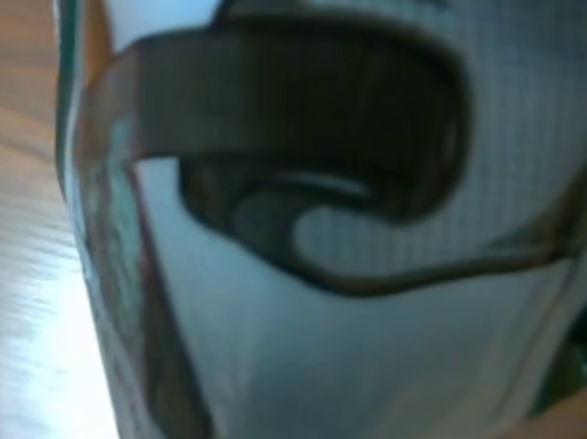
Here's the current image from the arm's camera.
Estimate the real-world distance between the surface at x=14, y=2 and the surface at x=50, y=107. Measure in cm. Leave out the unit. 4.2
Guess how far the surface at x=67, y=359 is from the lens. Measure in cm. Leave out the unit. 27.1
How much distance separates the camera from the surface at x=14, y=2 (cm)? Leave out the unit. 23.7
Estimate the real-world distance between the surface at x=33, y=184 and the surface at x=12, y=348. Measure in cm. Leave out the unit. 8.0
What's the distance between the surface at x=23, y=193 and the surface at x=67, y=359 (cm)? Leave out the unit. 7.9
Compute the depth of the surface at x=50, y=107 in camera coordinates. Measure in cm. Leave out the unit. 24.6
